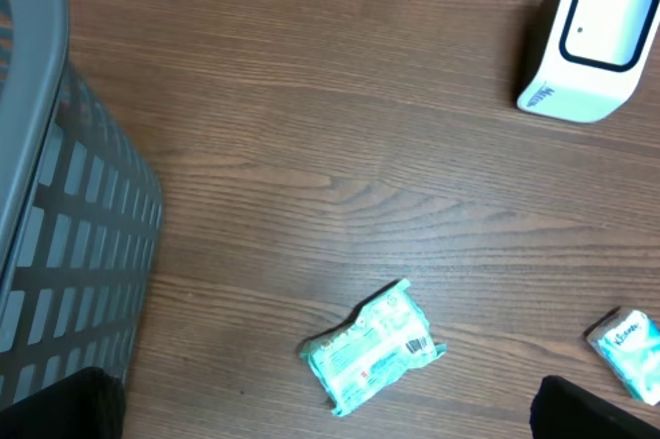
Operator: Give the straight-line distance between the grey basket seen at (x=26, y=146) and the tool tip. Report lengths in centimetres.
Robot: 12
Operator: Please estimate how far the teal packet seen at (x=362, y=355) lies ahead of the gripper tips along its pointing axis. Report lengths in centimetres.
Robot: 23
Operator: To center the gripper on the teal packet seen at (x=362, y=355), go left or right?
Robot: right
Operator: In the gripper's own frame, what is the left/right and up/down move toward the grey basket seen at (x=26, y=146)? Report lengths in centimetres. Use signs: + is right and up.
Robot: -9, 4
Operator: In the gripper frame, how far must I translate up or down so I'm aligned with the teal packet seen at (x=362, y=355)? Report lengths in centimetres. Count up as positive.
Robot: -19
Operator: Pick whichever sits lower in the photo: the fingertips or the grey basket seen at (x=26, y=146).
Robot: the fingertips
